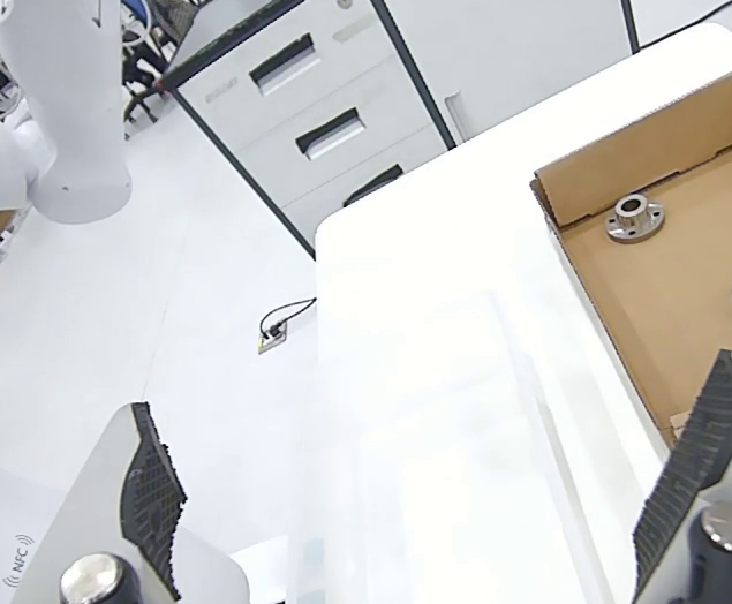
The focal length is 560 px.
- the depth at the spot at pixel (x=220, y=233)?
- Its depth is about 278.7cm.
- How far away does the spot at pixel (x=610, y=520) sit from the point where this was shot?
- Depth: 35.6cm.
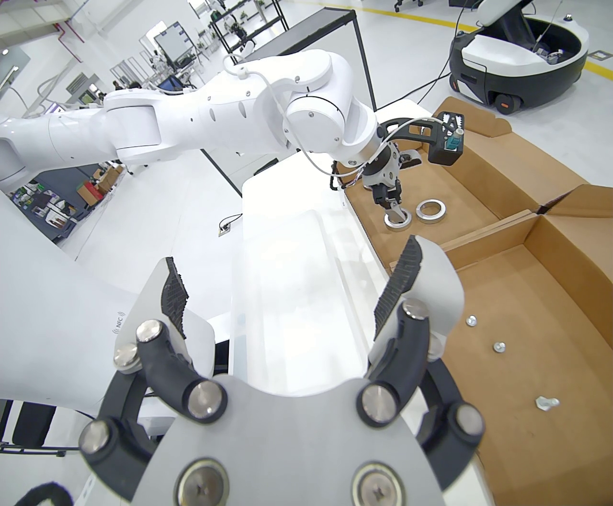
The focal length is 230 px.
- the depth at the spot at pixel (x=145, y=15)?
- Its depth is about 409.6cm.
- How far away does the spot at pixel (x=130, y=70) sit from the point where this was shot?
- Depth: 450.9cm.
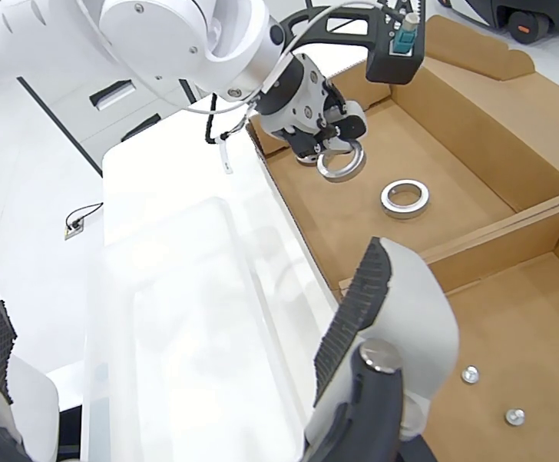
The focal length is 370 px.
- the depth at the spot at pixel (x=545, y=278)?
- Its depth is about 39.4cm.
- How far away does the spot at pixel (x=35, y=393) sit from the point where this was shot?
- Depth: 43.0cm.
